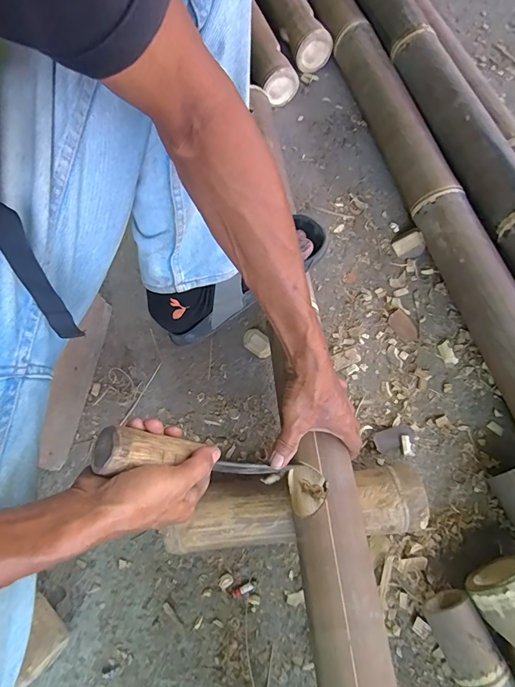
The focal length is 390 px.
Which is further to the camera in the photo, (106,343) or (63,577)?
(106,343)

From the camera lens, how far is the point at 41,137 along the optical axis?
27.9cm

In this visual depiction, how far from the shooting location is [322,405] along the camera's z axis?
41.2cm

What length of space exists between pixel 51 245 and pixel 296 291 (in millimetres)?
215

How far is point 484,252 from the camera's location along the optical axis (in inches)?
23.38

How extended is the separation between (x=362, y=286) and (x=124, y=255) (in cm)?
43.6

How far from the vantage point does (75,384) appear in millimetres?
611

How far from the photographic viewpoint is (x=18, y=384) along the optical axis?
0.35 meters

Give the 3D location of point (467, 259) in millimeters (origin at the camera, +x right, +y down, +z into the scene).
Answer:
(321, -127, 594)

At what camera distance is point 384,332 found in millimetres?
642

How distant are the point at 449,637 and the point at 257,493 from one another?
0.27 m

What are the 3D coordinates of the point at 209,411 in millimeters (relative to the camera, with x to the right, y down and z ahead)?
(-76, 107, 614)

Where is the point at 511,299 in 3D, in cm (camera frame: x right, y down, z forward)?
(36.4, -6.4, 55.7)

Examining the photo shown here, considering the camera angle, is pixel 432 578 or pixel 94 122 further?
pixel 432 578

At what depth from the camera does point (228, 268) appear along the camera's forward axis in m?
0.50

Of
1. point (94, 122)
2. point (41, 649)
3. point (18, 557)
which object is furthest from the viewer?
point (41, 649)

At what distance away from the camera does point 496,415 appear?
1.932 feet

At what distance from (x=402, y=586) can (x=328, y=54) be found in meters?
1.01

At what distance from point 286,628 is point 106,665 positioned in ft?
0.79

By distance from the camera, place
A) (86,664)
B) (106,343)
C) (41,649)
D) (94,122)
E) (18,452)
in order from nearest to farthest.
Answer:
(94,122) → (18,452) → (41,649) → (86,664) → (106,343)

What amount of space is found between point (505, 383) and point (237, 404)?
0.40m

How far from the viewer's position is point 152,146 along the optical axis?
35.8cm

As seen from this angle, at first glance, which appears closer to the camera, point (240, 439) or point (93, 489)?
point (93, 489)
